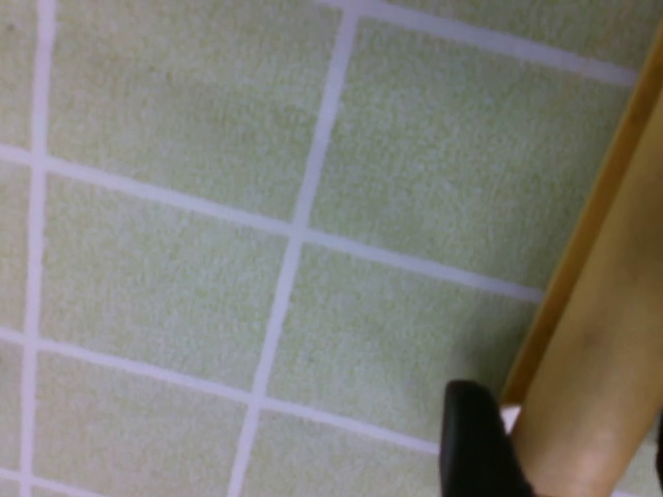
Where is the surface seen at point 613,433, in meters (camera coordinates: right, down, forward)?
(0.047, 0.028, 0.104)

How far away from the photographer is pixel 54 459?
142 mm

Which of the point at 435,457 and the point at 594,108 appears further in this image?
the point at 435,457

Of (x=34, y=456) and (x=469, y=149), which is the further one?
(x=34, y=456)

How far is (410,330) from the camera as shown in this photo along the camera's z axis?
12.1 cm

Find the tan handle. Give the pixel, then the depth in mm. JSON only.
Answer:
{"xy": [596, 352], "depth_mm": 100}

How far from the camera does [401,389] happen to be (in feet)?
0.415

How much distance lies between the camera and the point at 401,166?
10.8 cm

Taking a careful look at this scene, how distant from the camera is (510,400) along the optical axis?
0.392ft

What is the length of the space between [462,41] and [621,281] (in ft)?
0.145

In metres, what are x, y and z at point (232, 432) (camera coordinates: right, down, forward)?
(-0.021, 0.036, 0.135)

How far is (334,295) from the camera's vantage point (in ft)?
0.391

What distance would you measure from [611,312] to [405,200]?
3.8cm

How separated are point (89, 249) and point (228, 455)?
53mm

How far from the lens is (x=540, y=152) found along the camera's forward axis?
4.14 inches

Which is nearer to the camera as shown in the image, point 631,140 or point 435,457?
point 631,140

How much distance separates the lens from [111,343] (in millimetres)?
127
